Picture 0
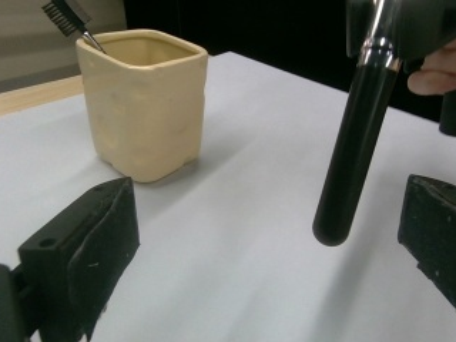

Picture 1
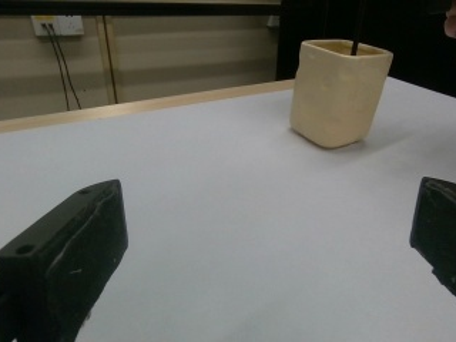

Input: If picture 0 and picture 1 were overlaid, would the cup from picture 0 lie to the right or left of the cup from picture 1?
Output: Left
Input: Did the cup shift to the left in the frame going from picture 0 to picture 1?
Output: No
